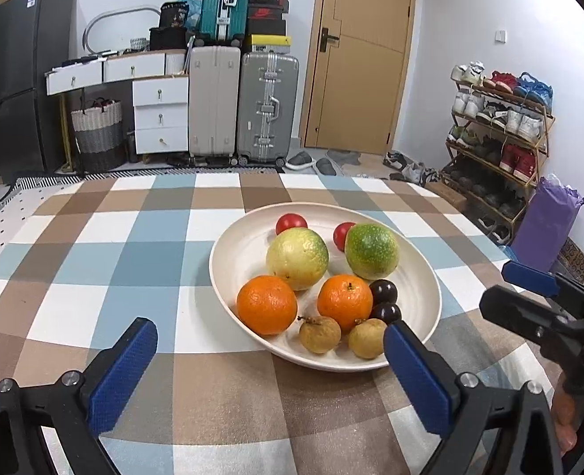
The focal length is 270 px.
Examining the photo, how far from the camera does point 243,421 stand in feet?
0.446

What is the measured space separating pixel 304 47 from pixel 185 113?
119.0 centimetres

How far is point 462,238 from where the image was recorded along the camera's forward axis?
0.366 meters

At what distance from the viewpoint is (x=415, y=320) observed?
0.682ft

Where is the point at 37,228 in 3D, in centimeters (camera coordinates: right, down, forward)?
(-34.0, -1.4, 24.5)

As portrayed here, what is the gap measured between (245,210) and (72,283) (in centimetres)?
22.5

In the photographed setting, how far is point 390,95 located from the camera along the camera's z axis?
236.1 cm

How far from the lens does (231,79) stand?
147.6 centimetres

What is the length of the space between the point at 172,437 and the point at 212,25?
1926 millimetres

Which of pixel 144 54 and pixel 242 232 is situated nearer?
pixel 242 232

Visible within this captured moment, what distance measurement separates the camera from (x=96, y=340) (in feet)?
0.492

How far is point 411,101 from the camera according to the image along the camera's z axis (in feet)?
7.841

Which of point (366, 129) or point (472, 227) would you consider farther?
point (366, 129)

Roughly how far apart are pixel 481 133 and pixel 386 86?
1201mm

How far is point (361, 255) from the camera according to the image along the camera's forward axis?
0.737 feet

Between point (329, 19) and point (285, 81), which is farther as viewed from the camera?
point (329, 19)

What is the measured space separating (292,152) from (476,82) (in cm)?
160.7

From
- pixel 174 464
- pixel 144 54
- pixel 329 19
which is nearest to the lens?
pixel 174 464

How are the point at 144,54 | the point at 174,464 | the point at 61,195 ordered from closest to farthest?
the point at 174,464 < the point at 61,195 < the point at 144,54

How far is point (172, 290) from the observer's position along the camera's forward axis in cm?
21.5

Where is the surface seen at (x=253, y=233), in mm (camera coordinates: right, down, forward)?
(-39, -5, 276)

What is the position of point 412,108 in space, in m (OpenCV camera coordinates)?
(1.266, -1.325, 2.389)

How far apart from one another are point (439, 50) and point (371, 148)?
1.310 metres
